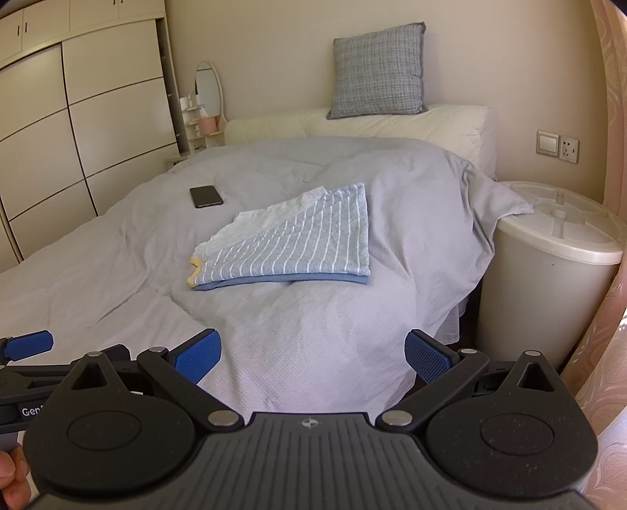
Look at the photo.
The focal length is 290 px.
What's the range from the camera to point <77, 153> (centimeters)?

From the lens, point <77, 153> is about 150.6 cm away.

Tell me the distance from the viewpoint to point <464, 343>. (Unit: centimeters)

From where the picture was taken, point <464, 343> is about 87.0 cm away.

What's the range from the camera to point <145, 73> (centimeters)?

Along the camera's viewing axis, point <145, 73> is 164.5 cm out.

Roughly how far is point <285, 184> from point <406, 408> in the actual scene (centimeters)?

The estimated distance from point <406, 408> to point <285, 184> is 81.6 cm.

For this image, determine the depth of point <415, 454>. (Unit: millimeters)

Point <415, 454> lies at roughly 45 mm from the camera.

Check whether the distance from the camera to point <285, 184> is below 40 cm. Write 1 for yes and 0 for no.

0

